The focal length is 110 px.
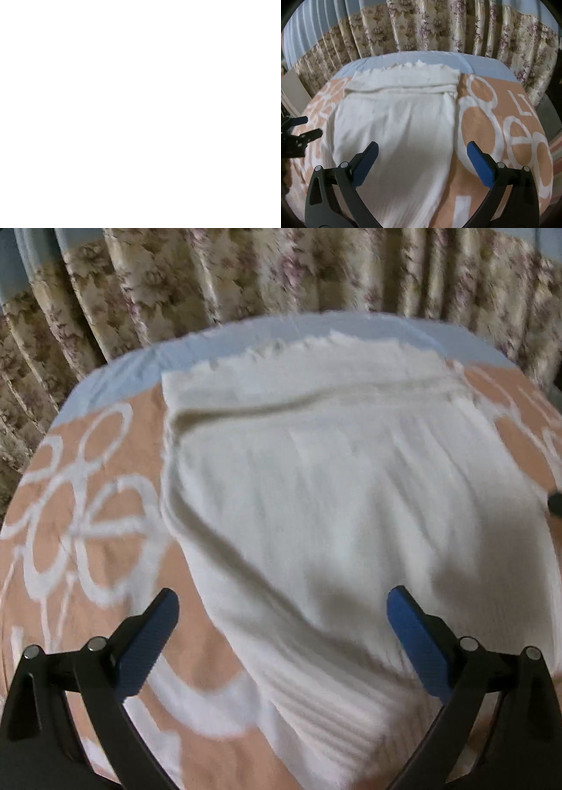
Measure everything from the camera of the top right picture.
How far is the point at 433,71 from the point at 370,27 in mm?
665

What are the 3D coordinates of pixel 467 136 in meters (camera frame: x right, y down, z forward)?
(0.093, 0.049, 0.206)

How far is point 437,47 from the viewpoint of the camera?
2.247 feet

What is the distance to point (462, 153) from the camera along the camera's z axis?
184 millimetres

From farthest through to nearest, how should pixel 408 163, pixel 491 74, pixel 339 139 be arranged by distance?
pixel 491 74, pixel 339 139, pixel 408 163

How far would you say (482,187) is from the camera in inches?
5.17

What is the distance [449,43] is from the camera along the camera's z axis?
0.66 m

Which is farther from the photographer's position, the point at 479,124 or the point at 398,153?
the point at 479,124

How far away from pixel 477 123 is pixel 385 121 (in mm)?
211

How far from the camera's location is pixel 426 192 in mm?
139

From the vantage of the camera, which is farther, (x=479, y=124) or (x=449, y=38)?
(x=449, y=38)

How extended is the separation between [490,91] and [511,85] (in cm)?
13.9

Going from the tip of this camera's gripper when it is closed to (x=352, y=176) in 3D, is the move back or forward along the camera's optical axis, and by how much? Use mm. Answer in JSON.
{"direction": "back", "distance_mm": 74}

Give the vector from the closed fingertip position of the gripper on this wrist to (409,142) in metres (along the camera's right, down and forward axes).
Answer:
(-0.025, 0.021, 0.075)

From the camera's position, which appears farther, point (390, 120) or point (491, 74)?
point (491, 74)

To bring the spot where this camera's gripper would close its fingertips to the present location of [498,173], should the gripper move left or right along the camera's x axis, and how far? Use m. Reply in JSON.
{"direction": "right", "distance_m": 0.054}

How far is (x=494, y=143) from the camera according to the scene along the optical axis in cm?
18.3

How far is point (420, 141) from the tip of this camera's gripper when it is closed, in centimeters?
7.7

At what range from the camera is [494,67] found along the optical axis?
0.39 m

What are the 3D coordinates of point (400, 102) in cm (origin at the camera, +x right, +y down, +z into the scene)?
(-5.6, -2.6, 27.7)

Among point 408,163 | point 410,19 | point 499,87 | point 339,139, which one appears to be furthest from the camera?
point 410,19

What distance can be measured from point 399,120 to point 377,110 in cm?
7.3

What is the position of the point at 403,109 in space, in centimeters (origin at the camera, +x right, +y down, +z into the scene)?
(-4.5, -0.8, 26.1)

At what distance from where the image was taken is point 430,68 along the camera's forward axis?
1.243ft

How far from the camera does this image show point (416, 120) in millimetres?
238

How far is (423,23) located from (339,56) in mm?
870

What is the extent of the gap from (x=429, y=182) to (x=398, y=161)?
0.221 feet
